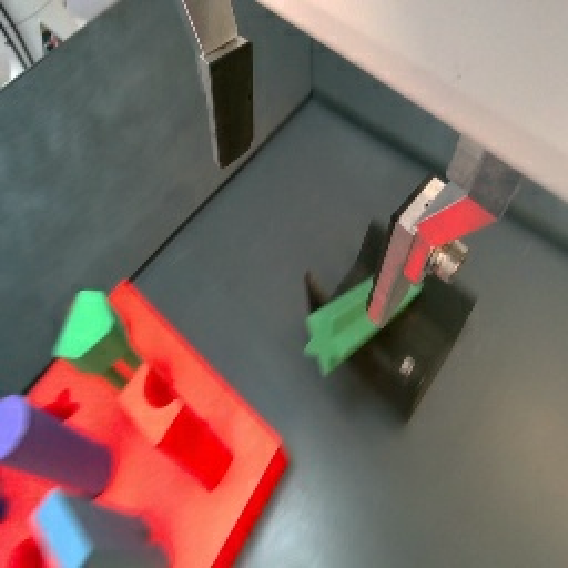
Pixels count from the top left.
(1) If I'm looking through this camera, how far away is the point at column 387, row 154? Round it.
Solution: 18 inches.
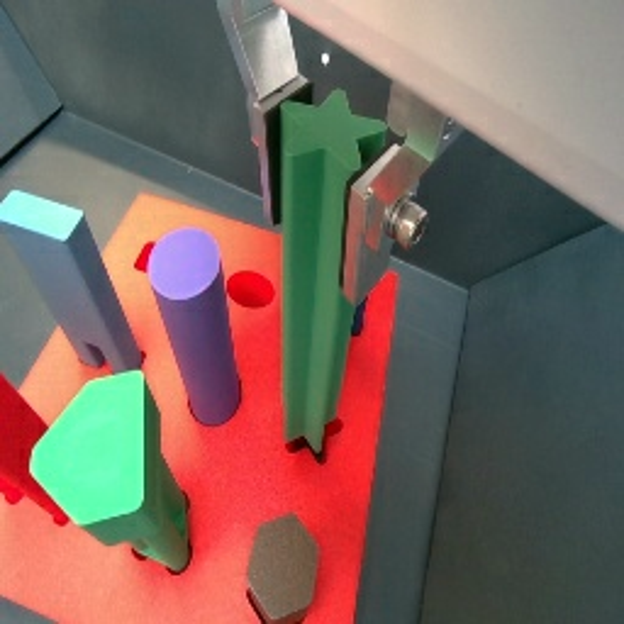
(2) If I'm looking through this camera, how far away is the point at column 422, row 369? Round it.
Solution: 13 inches.
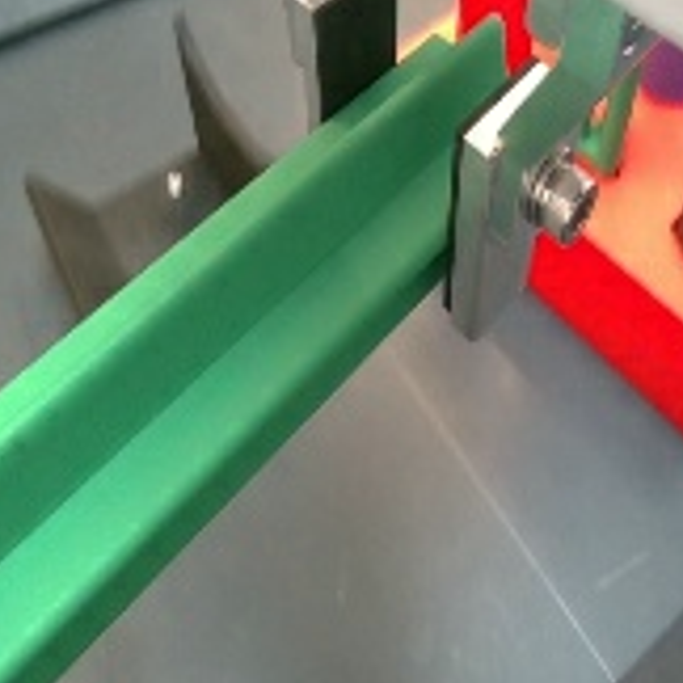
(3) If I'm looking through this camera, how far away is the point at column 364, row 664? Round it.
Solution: 11 inches.
